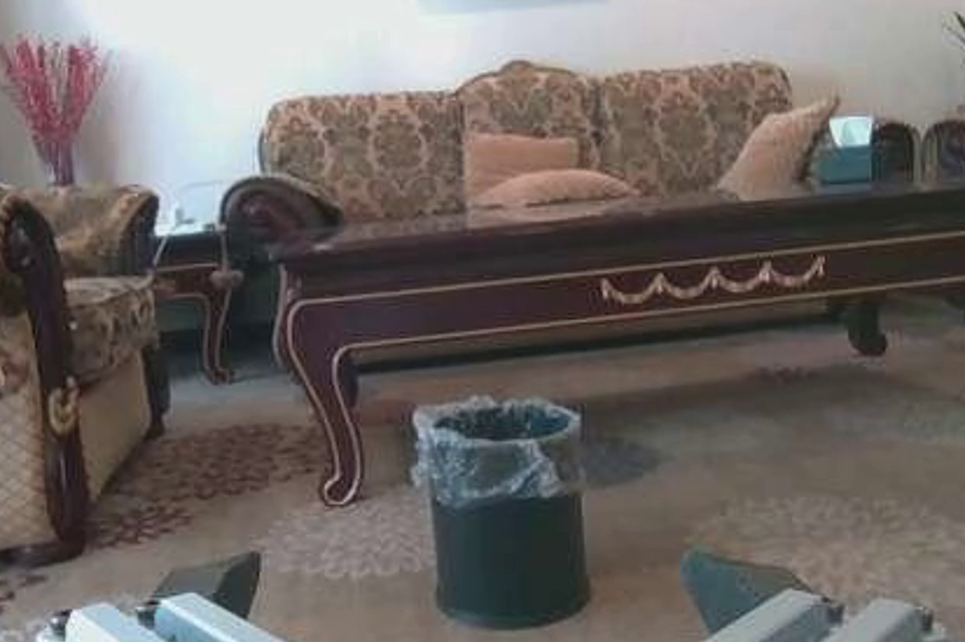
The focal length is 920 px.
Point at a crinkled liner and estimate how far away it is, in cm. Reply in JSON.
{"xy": [489, 451], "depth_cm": 120.3}
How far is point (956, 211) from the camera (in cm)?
182.1
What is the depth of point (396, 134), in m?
3.48
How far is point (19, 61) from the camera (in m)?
3.38
